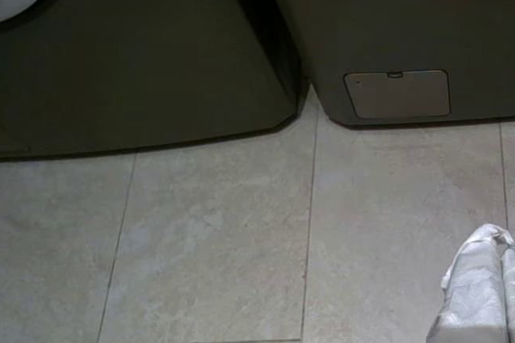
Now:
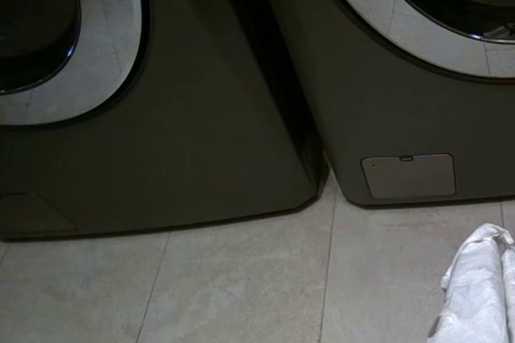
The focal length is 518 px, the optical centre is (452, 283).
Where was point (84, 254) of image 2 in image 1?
[44, 179]
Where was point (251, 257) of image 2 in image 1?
[228, 183]
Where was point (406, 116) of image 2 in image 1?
[395, 26]
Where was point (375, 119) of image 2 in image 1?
[358, 28]
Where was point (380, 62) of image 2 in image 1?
out of view
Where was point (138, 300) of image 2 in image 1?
[108, 231]
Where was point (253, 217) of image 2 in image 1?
[227, 138]
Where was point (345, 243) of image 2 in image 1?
[330, 169]
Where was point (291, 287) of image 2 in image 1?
[273, 218]
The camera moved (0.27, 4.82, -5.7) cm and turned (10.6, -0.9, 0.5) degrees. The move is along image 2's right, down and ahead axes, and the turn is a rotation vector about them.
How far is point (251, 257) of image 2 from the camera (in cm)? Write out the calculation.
In image 1: (228, 183)
Lens distortion: small
With the camera's turn undone = (228, 183) rotated by (-10.6, 0.9, -0.5) degrees = (241, 282)
Shift in y = 282 - 257 = 25 px
Pixels from centre = 282 - 283 = -1 px
Depth = (focal length * move down - pixels from centre * move ahead) / shift = (518 * 4.82 - (-1) * (-5.7)) / 25 = (2496.76 - 5.7) / 25 = 2491.06 / 25 = 99.6 cm
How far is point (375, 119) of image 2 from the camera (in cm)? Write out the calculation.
In image 1: (358, 28)
Lens distortion: small
With the camera's turn undone = (358, 28) rotated by (-10.6, 0.9, -0.5) degrees = (371, 139)
Shift in y = 139 - 119 = 20 px
Pixels from centre = 139 - 283 = -144 px
Depth = (focal length * move down - pixels from centre * move ahead) / shift = (518 * 4.82 - (-144) * (-5.7)) / 20 = (2496.76 - 820.8) / 20 = 1675.96 / 20 = 83.8 cm
